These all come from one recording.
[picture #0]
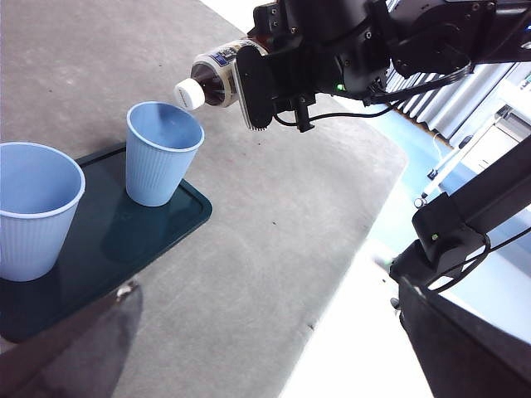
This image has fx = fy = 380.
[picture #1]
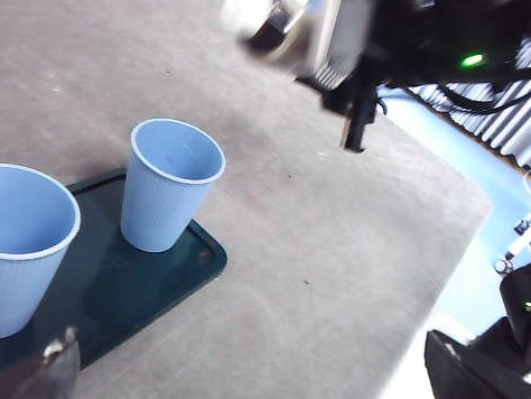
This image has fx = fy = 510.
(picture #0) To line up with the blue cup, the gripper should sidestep left.
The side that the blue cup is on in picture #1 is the left.
